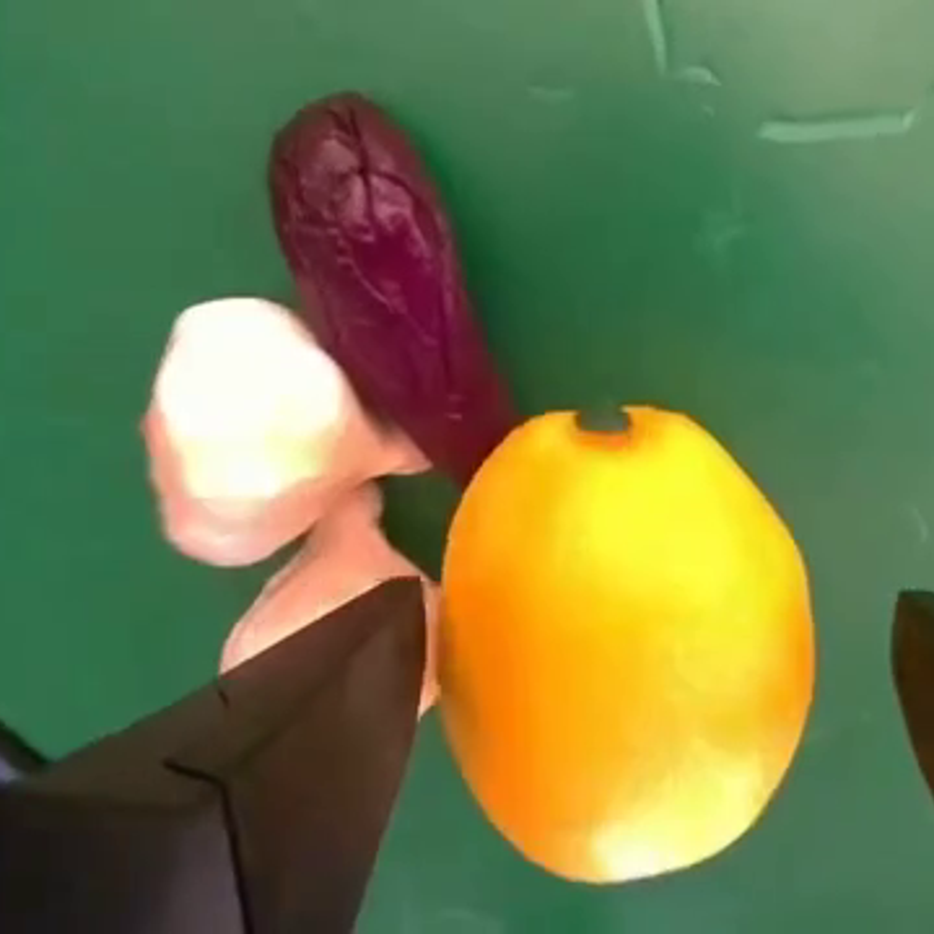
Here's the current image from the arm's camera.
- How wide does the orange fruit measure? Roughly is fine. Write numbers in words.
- Four centimetres
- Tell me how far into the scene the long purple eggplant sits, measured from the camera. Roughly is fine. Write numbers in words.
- Ten centimetres
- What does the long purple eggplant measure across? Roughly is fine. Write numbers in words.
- Two centimetres
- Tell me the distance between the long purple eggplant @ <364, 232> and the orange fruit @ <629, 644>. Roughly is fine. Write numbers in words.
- Six centimetres
